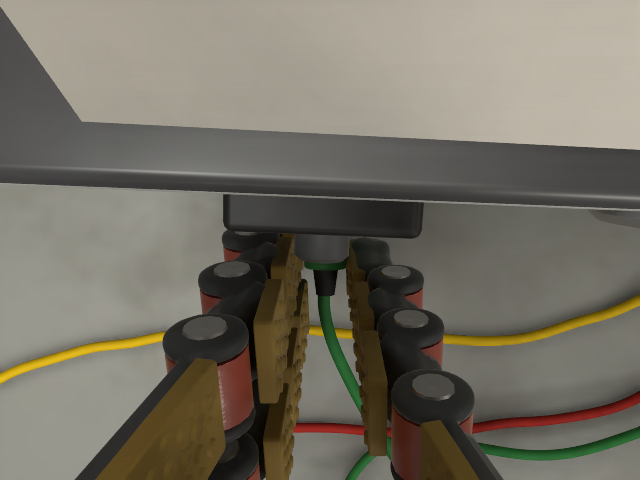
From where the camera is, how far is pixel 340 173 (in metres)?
0.072

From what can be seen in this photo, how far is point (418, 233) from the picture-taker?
0.116 metres

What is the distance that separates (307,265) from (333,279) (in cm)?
1.0

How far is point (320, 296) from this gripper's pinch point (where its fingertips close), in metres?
0.018

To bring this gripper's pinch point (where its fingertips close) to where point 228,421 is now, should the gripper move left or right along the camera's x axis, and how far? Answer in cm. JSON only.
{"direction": "left", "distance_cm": 1.8}

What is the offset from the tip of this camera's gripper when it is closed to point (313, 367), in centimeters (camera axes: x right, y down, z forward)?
(-0.4, 3.9, 7.8)

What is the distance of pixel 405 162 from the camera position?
0.236ft

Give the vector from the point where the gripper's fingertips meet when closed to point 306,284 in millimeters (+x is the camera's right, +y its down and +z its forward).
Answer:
(-6, -1, 17)

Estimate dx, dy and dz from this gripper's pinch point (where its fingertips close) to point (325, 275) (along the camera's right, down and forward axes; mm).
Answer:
(0, -4, 12)

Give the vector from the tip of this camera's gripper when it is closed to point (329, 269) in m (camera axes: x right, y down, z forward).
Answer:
(0.001, -0.006, 0.009)

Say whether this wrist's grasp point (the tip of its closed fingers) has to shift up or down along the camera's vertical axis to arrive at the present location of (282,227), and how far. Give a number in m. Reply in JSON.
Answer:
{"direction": "up", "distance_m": 0.017}

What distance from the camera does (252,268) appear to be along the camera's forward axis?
5.00 inches

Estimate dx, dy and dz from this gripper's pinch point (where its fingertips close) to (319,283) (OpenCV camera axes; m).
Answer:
(-0.002, -0.001, 0.014)

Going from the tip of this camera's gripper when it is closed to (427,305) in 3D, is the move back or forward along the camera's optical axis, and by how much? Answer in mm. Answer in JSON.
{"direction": "forward", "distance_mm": 73}

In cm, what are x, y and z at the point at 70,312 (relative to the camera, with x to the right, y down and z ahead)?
(-10.4, 3.0, 24.4)

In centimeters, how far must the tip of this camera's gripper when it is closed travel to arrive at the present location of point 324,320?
2.4

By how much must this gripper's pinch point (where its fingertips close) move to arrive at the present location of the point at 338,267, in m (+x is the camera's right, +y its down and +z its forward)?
(0.004, -0.006, 0.009)

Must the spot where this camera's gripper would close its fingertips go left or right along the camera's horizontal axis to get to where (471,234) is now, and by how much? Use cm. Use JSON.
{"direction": "right", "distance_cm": 5.9}
